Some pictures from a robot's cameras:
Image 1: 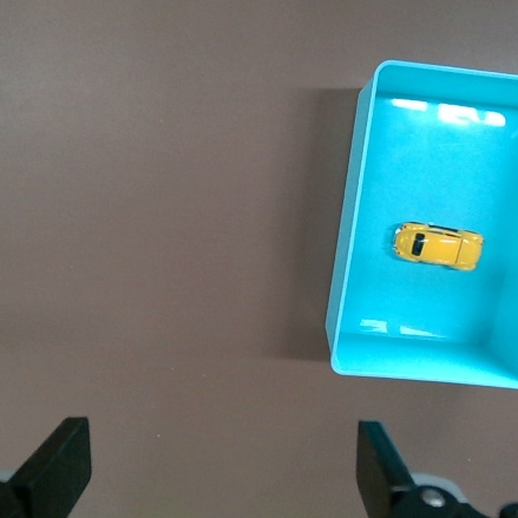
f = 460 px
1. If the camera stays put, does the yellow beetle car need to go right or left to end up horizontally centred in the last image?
Left
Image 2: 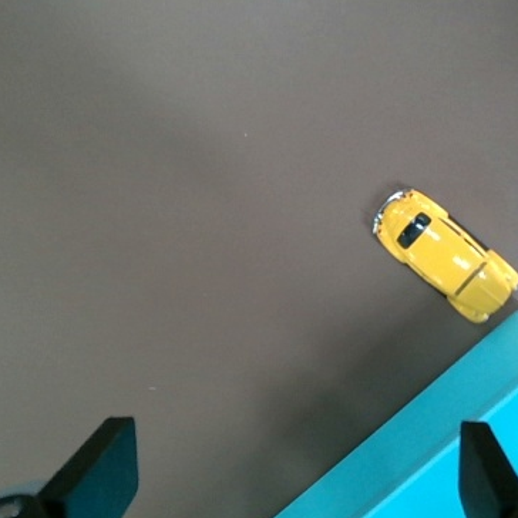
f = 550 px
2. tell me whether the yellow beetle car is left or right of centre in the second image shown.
Right
